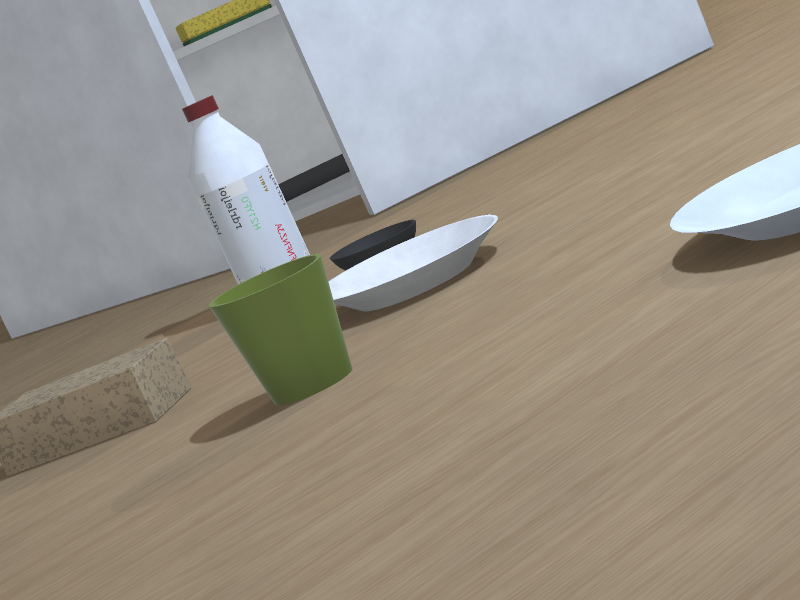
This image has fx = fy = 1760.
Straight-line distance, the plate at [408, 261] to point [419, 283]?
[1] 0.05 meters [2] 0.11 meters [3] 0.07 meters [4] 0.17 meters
[2]
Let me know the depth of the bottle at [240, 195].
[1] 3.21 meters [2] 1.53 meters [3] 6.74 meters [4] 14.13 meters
[2]
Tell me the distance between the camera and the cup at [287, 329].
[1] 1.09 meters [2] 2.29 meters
[1]
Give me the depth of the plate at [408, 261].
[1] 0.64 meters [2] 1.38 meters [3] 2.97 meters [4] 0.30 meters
[2]
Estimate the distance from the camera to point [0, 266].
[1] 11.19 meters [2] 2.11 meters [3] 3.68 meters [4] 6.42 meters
[2]
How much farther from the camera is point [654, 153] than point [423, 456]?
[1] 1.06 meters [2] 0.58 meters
[2]
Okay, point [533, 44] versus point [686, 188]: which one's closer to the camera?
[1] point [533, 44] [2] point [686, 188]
[2]
